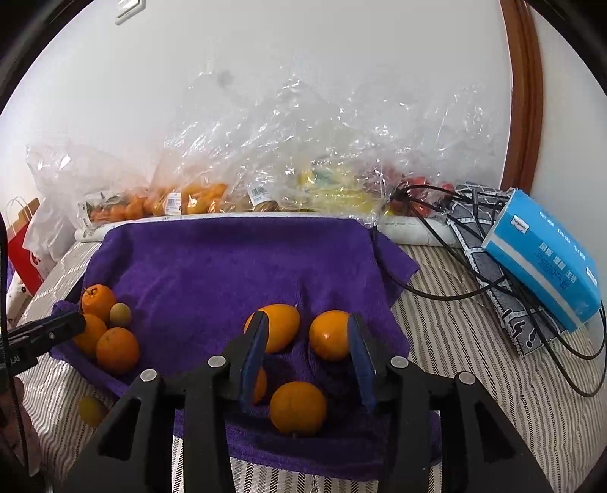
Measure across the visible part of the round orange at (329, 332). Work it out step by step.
Real size ≈ 3.3 cm
Opposite edges: (328, 361), (330, 310)
Apparent size = √((330 - 328)² + (361 - 310)²) = 51 px
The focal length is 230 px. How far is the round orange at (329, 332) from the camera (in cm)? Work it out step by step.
Distance = focal length · real size / apparent size = 230 · 3.3 / 51 = 14.9 cm
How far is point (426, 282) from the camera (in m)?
0.210
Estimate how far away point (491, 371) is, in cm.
12.6
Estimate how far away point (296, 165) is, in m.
0.282
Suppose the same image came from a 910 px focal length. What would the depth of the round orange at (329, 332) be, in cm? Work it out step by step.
Distance = focal length · real size / apparent size = 910 · 3.3 / 51 = 58.9 cm
